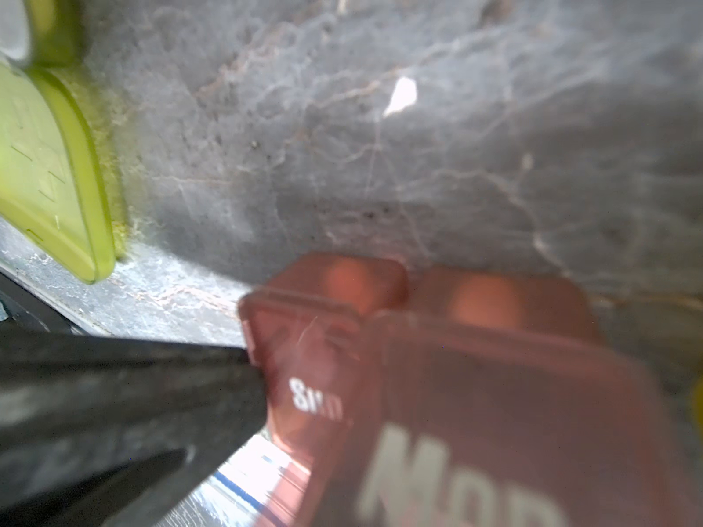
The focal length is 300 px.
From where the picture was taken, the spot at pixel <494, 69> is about 4.4 cm away.
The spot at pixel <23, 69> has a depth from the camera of 7.7 cm.
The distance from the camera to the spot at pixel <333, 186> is 6.3 cm.
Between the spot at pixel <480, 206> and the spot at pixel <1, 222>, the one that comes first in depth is the spot at pixel <480, 206>.
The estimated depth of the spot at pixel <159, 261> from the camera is 10.8 cm.
